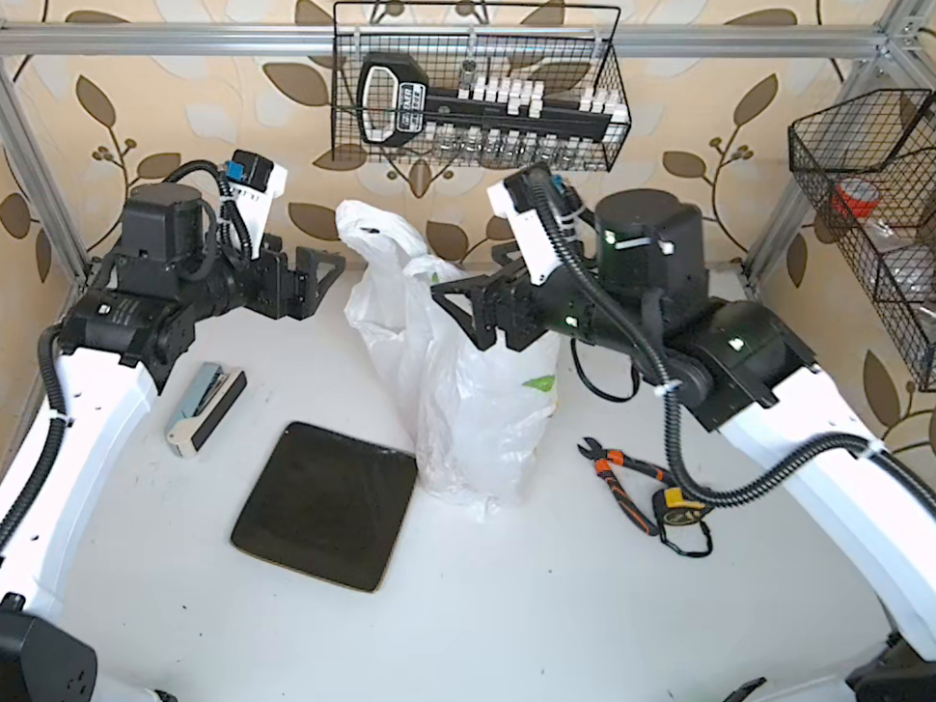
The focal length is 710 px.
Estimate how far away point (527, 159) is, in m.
0.91
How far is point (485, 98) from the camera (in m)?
0.84
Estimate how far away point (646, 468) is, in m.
0.96
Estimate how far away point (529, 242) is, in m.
0.61
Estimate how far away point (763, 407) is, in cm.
45.4
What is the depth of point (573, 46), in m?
0.92
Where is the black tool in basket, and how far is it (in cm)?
(395, 105), 86.3 cm
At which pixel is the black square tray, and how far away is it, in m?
(334, 505), 0.932 m
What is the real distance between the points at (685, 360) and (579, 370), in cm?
14.8
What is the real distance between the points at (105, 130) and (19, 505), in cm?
77.6
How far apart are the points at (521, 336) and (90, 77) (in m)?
0.76
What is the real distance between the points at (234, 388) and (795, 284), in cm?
92.7
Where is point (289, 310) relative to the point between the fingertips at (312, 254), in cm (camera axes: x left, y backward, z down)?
1.6, 6.9, 6.2
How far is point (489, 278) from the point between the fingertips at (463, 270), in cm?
10.1
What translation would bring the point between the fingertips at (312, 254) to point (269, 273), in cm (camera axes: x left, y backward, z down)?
3.0, 9.8, 2.9
